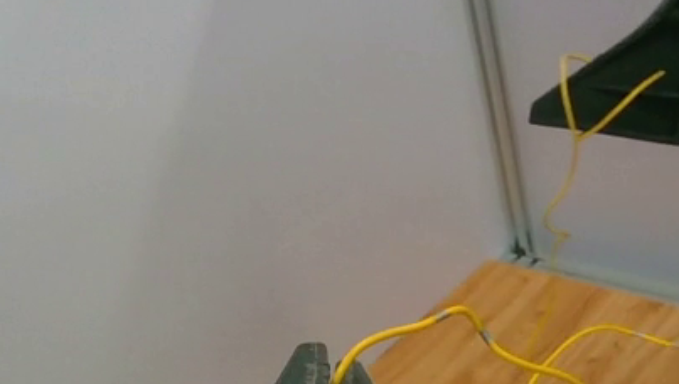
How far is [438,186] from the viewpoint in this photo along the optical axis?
104.9cm

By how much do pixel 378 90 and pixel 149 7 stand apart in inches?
12.76

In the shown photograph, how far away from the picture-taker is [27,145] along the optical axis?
2.156 feet

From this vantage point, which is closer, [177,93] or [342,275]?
[177,93]

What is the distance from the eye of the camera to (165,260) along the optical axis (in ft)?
2.51

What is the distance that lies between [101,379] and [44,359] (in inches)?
2.65

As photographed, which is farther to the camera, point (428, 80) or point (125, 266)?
point (428, 80)

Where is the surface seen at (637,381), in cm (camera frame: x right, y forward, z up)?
(35.1, 83.6, -22.3)

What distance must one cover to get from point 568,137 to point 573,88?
66.6 centimetres

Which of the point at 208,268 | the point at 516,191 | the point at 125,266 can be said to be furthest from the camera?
the point at 516,191

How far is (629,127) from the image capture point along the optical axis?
0.39 m

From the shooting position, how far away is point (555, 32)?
38.41 inches

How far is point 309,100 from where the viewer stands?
34.23 inches

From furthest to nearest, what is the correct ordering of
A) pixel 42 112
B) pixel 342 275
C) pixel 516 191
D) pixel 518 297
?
pixel 516 191 → pixel 518 297 → pixel 342 275 → pixel 42 112

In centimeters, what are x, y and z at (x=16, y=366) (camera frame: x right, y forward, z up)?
(-30.7, 67.1, -16.5)

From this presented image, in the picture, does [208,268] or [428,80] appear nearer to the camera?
[208,268]

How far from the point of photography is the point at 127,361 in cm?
74.7

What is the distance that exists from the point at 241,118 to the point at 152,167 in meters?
0.12

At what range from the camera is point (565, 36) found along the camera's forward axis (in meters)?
0.97

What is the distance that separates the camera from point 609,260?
108.9 cm

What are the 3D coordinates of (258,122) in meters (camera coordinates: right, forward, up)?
(-0.091, 0.826, 0.076)

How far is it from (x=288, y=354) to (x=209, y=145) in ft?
0.94

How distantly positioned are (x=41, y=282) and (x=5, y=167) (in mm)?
111
